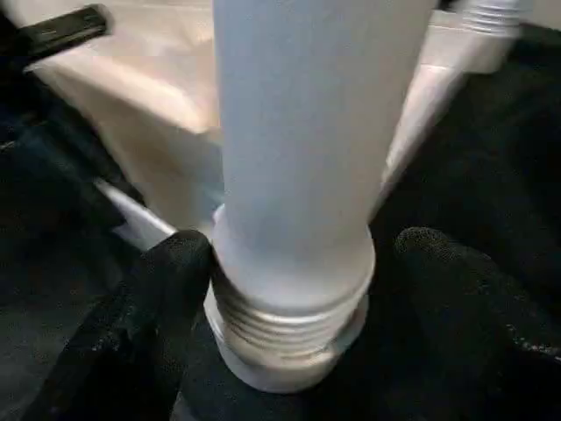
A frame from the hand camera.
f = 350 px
- Taking depth into account, what's the distance between point (121, 269) and point (74, 317)? No need to be exact. Reply in plain English.
- Point (121, 269) and point (74, 317) are 3cm apart.
- Point (74, 317) or point (97, 261), farther from camera? Reply in plain English.
- Looking at point (74, 317) and point (97, 261), the one further back is point (97, 261).
- the depth at point (121, 269)? No need to be exact. Reply in plain English.
- Along the camera's viewing axis, point (121, 269) is 20cm out.
